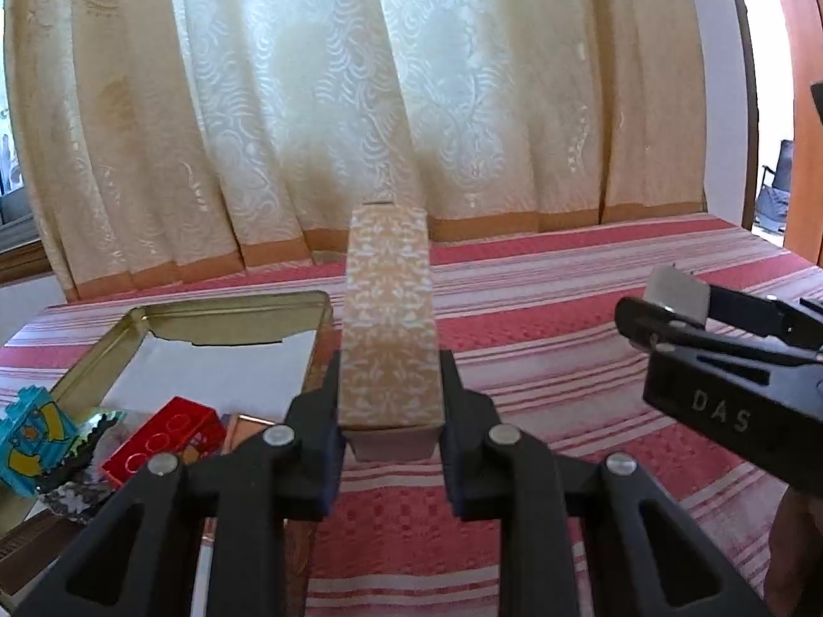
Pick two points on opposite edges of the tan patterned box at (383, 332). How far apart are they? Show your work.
Real span ≈ 2.4 cm
Edges: (342, 332), (436, 332)
Span in pixels = 436 − 342 = 94 px
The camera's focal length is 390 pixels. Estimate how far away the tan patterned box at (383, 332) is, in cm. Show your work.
Depth = focal length × real span / span in pixels = 390 × 2.4 / 94 = 10.0 cm
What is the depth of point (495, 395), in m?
0.237
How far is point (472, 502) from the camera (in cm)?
6.5
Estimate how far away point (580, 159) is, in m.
0.473
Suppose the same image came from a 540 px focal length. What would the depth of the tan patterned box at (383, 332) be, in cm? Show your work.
Depth = focal length × real span / span in pixels = 540 × 2.4 / 94 = 13.8 cm
